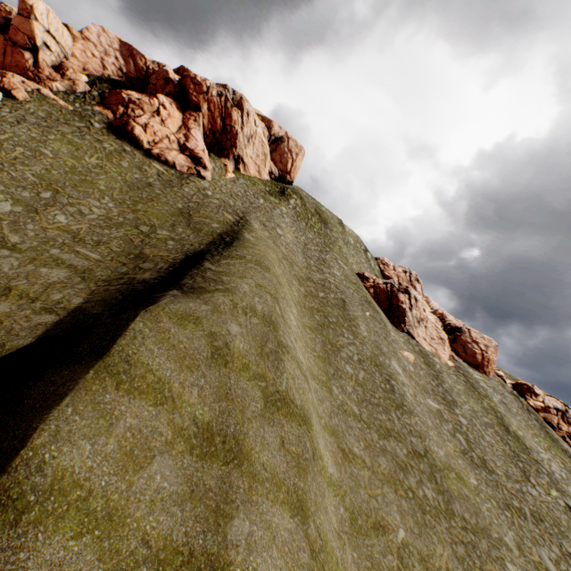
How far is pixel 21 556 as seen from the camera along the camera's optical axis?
19.4 feet

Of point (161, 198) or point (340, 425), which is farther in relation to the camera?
point (161, 198)

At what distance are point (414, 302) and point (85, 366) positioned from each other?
145 ft

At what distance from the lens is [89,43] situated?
1547 inches

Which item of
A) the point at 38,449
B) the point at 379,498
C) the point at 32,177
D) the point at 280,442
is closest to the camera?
the point at 38,449

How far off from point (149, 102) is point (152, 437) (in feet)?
140

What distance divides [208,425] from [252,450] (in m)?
1.92

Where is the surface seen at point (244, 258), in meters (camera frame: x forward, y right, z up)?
(22.02, -3.20, 2.10)

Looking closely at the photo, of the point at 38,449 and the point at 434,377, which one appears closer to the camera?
the point at 38,449

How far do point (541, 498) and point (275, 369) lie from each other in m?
27.9

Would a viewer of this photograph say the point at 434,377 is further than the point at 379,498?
Yes

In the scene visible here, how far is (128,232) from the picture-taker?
23.1m

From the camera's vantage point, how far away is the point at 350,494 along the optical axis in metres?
14.5

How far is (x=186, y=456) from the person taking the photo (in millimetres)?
9297

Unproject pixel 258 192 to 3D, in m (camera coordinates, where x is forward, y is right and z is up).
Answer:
(45.50, -4.34, 14.86)

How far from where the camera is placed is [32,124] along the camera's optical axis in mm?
26578

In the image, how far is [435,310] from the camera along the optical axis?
78.8 meters

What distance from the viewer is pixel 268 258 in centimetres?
2380

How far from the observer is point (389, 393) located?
79.7 feet

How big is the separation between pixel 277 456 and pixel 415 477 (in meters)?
12.9

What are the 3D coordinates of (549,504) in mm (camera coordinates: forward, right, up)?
(23906, 22076, -18341)

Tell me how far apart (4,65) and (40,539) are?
160 feet

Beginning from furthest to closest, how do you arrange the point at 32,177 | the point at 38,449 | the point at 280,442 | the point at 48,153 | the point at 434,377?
the point at 434,377 → the point at 48,153 → the point at 32,177 → the point at 280,442 → the point at 38,449
